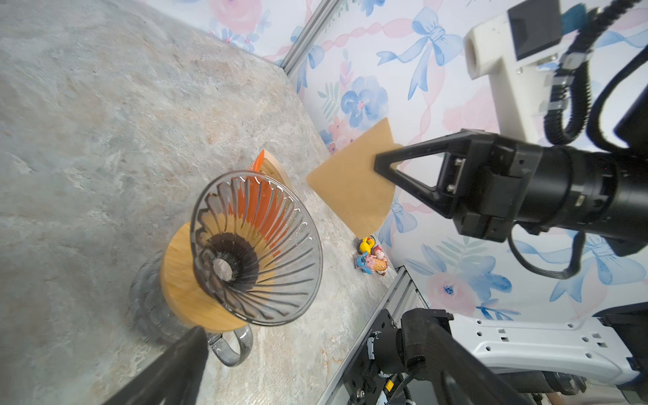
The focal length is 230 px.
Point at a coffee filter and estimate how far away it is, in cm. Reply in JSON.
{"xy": [347, 189], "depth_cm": 24.5}
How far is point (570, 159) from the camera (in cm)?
16.2
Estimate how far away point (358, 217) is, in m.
0.251
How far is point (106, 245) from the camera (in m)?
0.240
